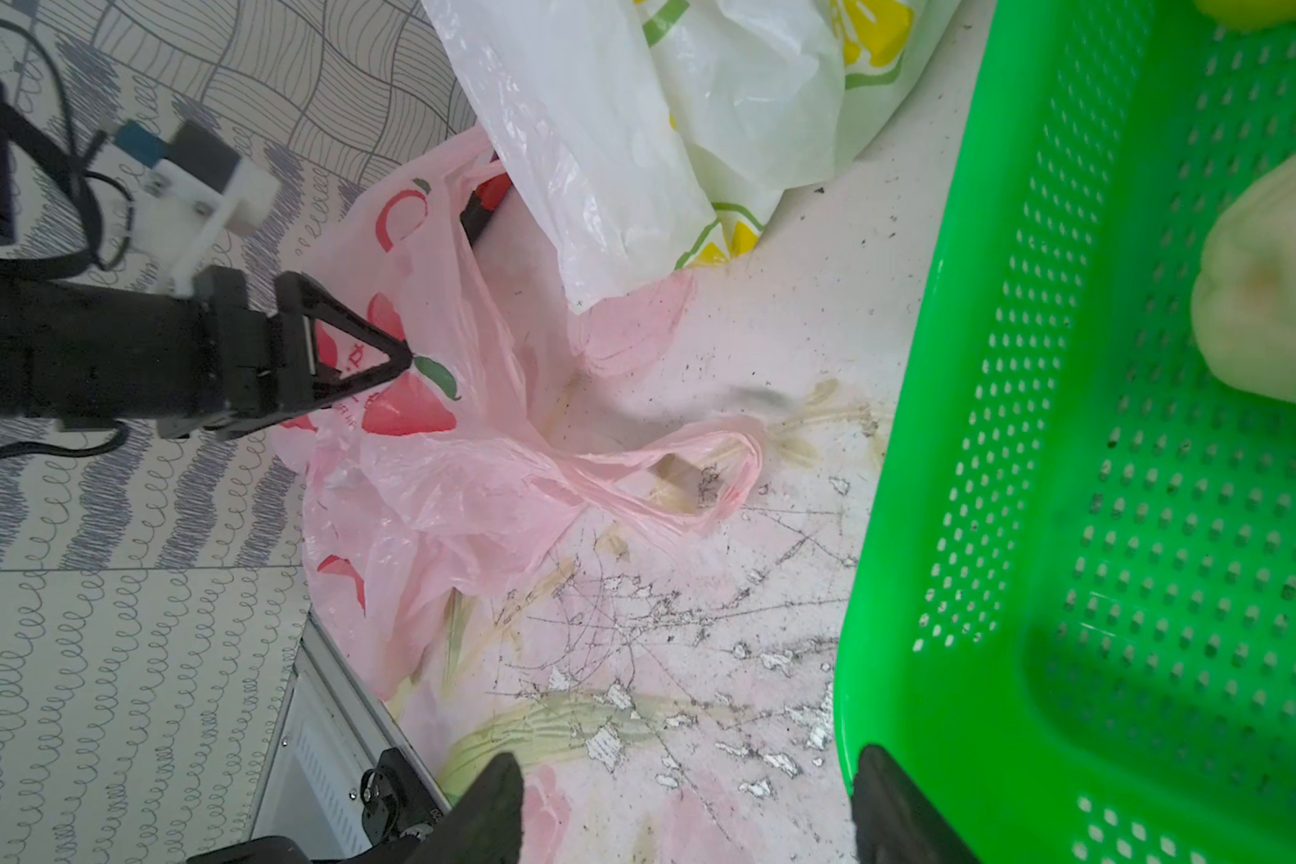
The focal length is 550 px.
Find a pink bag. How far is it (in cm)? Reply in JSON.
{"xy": [445, 496], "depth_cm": 32.4}
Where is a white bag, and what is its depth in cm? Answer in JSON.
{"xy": [663, 104], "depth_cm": 21.1}
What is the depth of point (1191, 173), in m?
0.198
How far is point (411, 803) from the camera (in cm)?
42.7
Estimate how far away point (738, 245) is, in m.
0.289
